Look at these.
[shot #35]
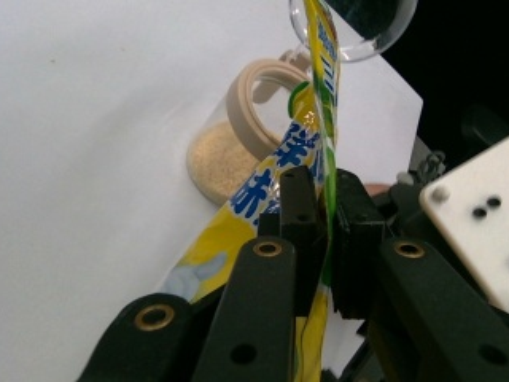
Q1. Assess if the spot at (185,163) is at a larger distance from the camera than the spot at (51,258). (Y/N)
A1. Y

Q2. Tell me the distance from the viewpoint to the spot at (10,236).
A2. 20.5 centimeters

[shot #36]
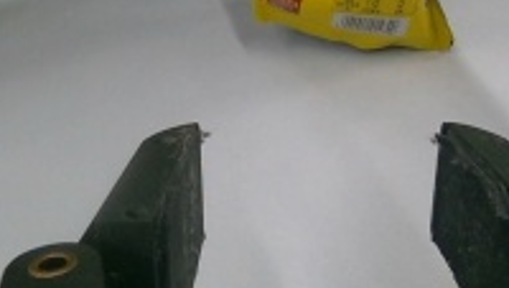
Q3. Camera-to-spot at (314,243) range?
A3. 21.1 centimeters

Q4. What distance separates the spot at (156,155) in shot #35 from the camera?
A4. 26.8 centimeters

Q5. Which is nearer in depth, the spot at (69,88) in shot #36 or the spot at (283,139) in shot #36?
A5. The spot at (283,139) in shot #36

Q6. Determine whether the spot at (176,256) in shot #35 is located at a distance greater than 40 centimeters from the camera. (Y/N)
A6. N

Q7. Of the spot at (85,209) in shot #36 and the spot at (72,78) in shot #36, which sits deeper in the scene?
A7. The spot at (72,78) in shot #36

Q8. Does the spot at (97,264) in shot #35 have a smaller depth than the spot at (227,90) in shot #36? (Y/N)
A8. Y

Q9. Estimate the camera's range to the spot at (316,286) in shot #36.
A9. 20.0 centimeters

